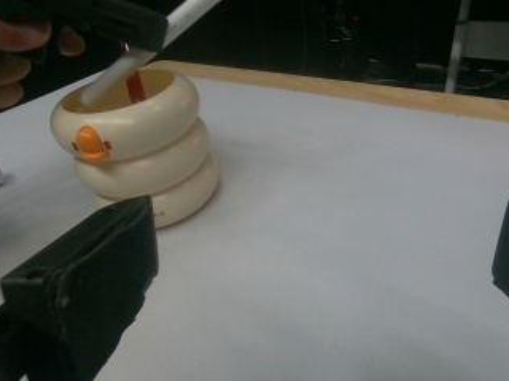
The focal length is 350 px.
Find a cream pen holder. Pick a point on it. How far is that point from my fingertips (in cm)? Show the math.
Where the fingertips would meet: pixel (316, 216), depth ≈ 11.2 cm
Cream pen holder: pixel (139, 145), depth ≈ 22.3 cm
Forward = object depth - fingertip depth = 22.3 - 11.2 = 11.1 cm
Right of the fingertips ≈ -10.5 cm
Down from the fingertips ≈ -3.8 cm
Straight-line distance = √(forward² + right² + down²) = √(11.1² + (-10.5)² + (-3.8)²) = 15.7 cm
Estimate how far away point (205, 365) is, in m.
0.185
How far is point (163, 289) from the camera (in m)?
0.226
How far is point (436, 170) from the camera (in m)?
0.293
